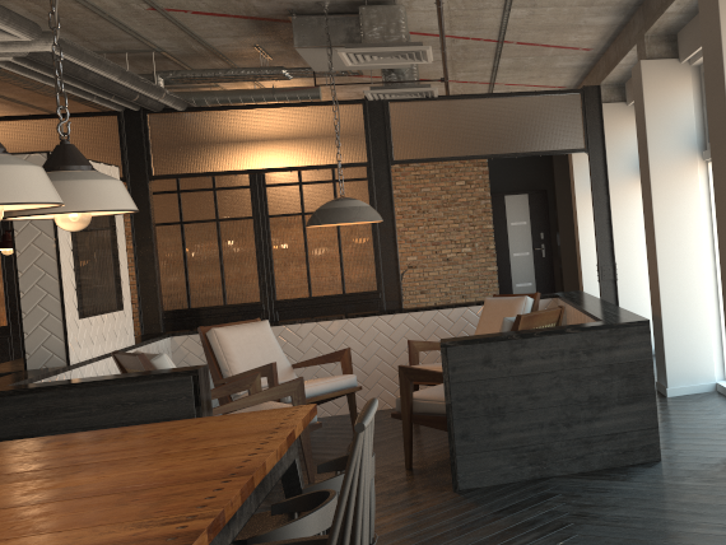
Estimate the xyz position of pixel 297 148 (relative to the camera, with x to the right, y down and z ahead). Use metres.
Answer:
(-0.54, -1.12, 10.36)

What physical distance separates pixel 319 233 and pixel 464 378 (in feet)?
18.0

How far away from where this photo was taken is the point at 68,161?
3.80 metres

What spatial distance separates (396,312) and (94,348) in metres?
2.50

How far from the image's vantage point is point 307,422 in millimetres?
4258

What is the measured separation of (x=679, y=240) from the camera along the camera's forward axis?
811 cm

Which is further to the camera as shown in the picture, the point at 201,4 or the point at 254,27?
the point at 254,27

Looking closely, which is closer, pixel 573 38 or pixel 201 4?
pixel 201 4

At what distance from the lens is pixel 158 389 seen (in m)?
6.21

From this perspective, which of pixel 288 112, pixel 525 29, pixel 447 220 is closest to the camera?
pixel 525 29

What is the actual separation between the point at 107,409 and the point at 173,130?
4.63 metres

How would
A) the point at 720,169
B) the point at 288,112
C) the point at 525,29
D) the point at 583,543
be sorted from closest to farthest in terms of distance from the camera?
the point at 583,543 → the point at 720,169 → the point at 525,29 → the point at 288,112

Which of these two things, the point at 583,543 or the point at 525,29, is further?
the point at 525,29

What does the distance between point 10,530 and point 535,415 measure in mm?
3525

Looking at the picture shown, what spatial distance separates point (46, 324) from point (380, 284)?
4.36 meters

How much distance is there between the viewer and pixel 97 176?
3784 mm

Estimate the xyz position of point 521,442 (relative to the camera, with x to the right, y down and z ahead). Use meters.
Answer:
(0.85, 0.96, 6.07)

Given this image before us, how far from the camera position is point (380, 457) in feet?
24.4

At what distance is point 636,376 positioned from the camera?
601 cm

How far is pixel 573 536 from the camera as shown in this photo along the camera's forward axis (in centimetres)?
482

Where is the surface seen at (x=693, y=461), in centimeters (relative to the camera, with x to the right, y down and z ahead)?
(179, 109, 586)

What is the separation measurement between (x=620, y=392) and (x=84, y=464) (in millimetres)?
3101

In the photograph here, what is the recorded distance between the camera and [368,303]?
11.4m
